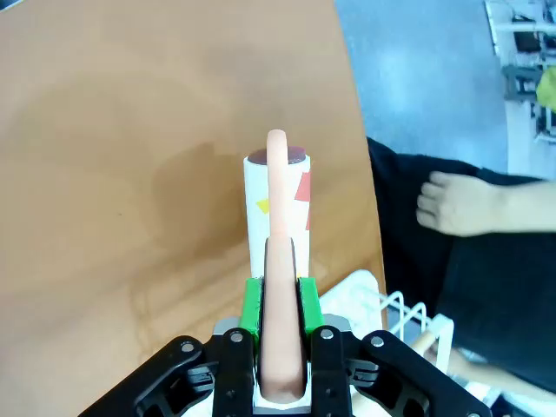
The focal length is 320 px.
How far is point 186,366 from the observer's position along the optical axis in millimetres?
90

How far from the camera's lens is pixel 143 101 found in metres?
0.207

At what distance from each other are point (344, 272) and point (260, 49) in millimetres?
259

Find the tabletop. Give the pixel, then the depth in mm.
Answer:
(131, 129), 208 mm

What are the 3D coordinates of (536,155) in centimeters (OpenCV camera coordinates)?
(272.7, -61.3, 248.1)

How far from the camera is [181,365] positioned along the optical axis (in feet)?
0.292

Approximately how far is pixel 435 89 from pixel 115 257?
5.781 ft

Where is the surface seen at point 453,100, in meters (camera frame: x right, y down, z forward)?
(1.049, -0.675, 1.603)

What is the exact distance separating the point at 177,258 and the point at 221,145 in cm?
10.0

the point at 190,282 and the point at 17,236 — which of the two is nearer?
the point at 17,236

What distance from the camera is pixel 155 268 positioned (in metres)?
0.244

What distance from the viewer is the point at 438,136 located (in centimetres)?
159.5

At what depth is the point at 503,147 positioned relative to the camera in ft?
7.172

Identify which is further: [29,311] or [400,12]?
[400,12]

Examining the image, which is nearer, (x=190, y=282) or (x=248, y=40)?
(x=248, y=40)

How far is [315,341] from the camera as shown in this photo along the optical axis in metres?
0.101

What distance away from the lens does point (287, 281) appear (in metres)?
0.137

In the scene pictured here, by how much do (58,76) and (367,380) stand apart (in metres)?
0.252
